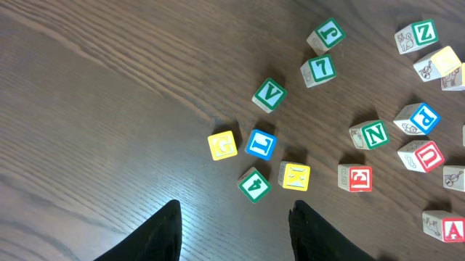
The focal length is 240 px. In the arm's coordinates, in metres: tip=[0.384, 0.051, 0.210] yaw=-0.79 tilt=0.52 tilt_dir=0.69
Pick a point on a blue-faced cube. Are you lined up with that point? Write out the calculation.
Blue-faced cube: pixel (262, 141)
Where the gripper would land: (225, 165)
Gap right in the picture ≈ 0.045 m
Gap up in the picture ≈ 0.031 m
Picture right, in the arm's axes = (cos(yaw), sin(yaw)) = (cos(-0.79), sin(-0.79)) = (0.704, -0.710)
Picture up, in the arm's axes = (-sin(yaw), cos(yaw)) = (0.710, 0.704)
Move = gap right · picture right + gap up · picture up = 0.045 · (0.704, -0.710) + 0.031 · (0.710, 0.704) = (0.054, -0.010) m
Target = tip + move = (0.384, 0.051) + (0.054, -0.010) = (0.438, 0.041) m
Length of the move = √(0.054² + (-0.010)²) = 0.055 m
Lined up (within 0.02 m)? 0.055 ≥ 0.02, so no
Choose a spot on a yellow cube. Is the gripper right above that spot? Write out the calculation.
Yellow cube: pixel (221, 143)
Where the gripper would land: (225, 165)
Gap right in the picture ≈ -0.004 m
Gap up in the picture ≈ 0.029 m
Picture right, in the arm's axes = (cos(yaw), sin(yaw)) = (cos(-0.79), sin(-0.79)) = (0.704, -0.710)
Picture up, in the arm's axes = (-sin(yaw), cos(yaw)) = (0.710, 0.704)
Move = gap right · picture right + gap up · picture up = -0.004 · (0.704, -0.710) + 0.029 · (0.710, 0.704) = (0.018, 0.023) m
Target = tip + move = (0.384, 0.051) + (0.018, 0.023) = (0.402, 0.074) m
Length of the move = √(0.018² + 0.023²) = 0.029 m
Lined up (within 0.02 m)? 0.029 ≥ 0.02, so no
